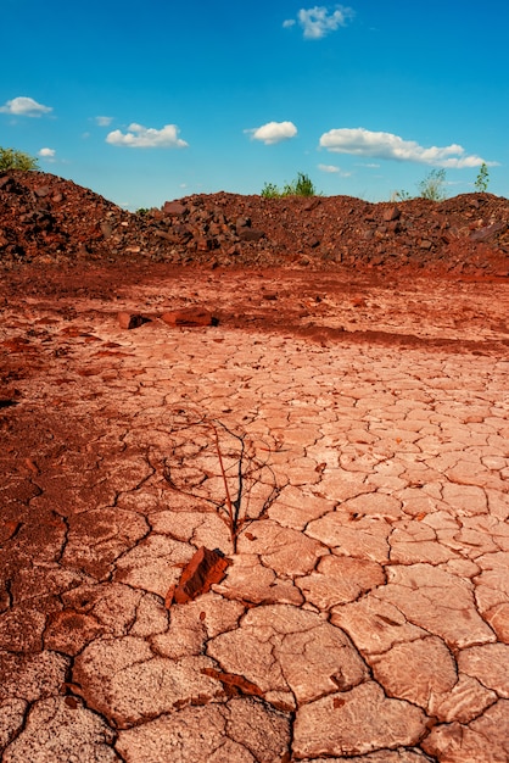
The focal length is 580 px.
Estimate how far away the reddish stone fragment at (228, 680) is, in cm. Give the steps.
Edges: (202, 673), (262, 691)
Physical size ≈ 18.9 cm
Size in the image = sqrt((262 - 202)^2 + (691 - 673)^2) = 63 px
Depth = focal length * physical size / size in the image = 580 * 18.9 / 63 = 174.0 cm
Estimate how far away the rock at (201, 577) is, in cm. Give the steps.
Edges: (218, 549), (167, 608)
Physical size ≈ 29.1 cm
Size in the image = sqrt((218 - 167)^2 + (608 - 549)^2) = 78 px
Depth = focal length * physical size / size in the image = 580 * 29.1 / 78 = 216.4 cm
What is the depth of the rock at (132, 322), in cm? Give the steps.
Edges: (117, 317), (151, 320)
Physical size ≈ 36.6 cm
Size in the image = sqrt((151 - 117)^2 + (320 - 317)^2) = 34 px
Depth = focal length * physical size / size in the image = 580 * 36.6 / 34 = 624.4 cm
